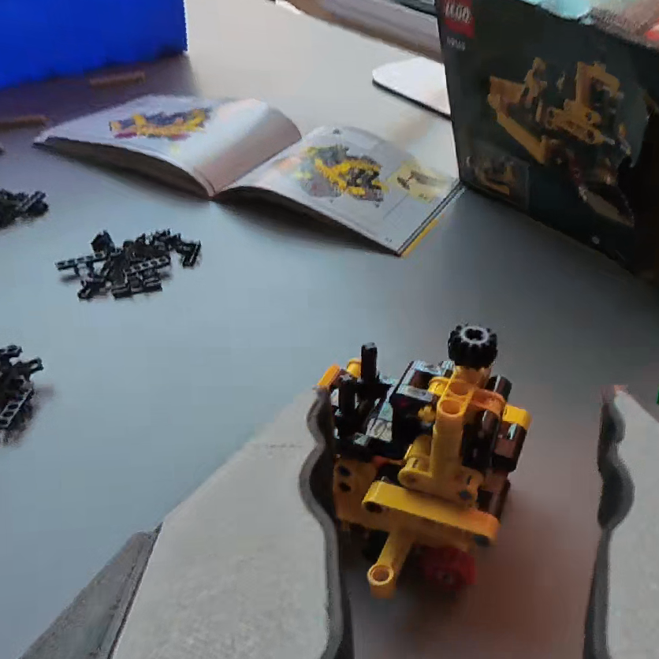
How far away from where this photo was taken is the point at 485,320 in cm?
30.6

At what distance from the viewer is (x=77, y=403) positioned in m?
0.267

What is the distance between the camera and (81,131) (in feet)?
1.446

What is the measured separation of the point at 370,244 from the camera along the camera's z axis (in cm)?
36.3

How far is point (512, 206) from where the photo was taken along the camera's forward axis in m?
0.398

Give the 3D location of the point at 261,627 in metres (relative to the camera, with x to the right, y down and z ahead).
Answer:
(-0.008, 0.036, 0.075)

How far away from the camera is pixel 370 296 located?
1.061 feet

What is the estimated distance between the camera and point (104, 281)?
0.331 m

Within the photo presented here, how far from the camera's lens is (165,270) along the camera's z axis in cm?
34.3

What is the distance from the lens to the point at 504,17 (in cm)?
31.7

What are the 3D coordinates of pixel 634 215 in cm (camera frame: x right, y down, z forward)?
(15.6, -5.7, 31.0)
